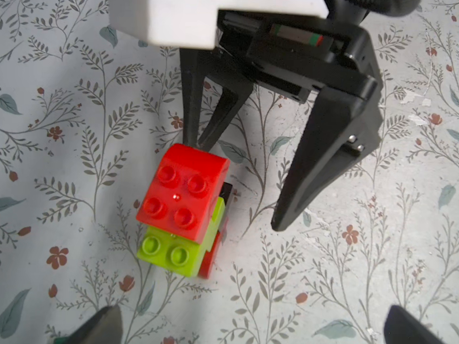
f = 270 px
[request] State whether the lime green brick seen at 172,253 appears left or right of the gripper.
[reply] Left
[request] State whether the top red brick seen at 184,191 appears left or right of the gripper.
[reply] Left
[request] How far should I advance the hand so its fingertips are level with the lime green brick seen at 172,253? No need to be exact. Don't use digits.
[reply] Four centimetres
